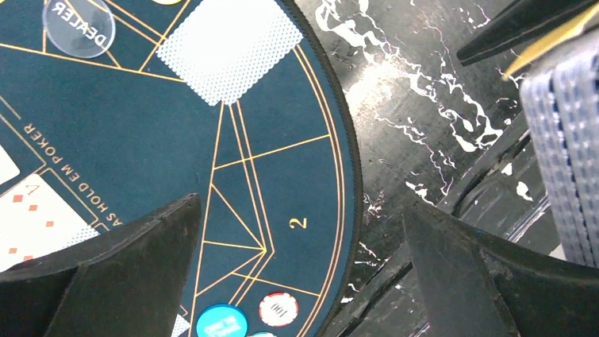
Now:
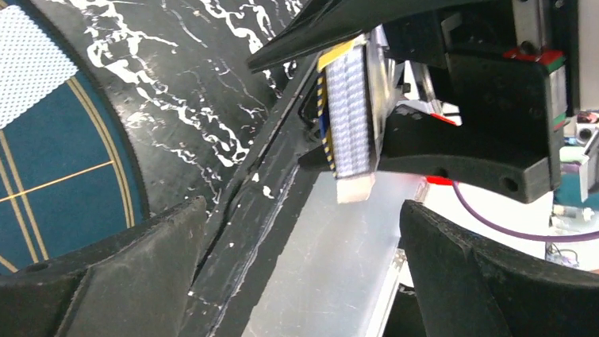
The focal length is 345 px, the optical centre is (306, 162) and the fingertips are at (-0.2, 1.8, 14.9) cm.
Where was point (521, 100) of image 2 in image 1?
out of view
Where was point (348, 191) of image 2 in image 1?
out of view
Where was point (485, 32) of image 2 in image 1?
out of view
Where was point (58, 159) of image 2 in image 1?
[280, 129]
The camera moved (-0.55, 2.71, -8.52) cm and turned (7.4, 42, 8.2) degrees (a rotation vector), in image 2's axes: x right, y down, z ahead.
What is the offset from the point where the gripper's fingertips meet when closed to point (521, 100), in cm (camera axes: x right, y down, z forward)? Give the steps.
Match in image 1: out of view, so can't triangulate
Estimated depth ≈ 13.3 cm
Right of the camera = (x - centre x) · depth / focal length = (521 - 306) · 13.3 / 345 = 8.3 cm
Down from the camera = (y - centre y) · depth / focal length = (100 - 162) · 13.3 / 345 = -2.4 cm
Offset = (right, down, depth) - fingertips = (8.3, -2.4, 13.3) - (-0.2, 1.8, 14.9) = (8.5, -4.2, -1.6) cm
Between the fingers? no
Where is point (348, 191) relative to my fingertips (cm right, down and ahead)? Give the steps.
Match in image 1: out of view, so can't triangulate
Estimated depth ≈ 16.5 cm
Right of the camera = (x - centre x) · depth / focal length = (348 - 306) · 16.5 / 345 = 2.0 cm
Down from the camera = (y - centre y) · depth / focal length = (191 - 162) · 16.5 / 345 = 1.4 cm
Offset = (right, down, depth) - fingertips = (2.0, 1.4, 16.5) - (-0.2, 1.8, 14.9) = (2.2, -0.4, 1.6) cm
Between the fingers? maybe
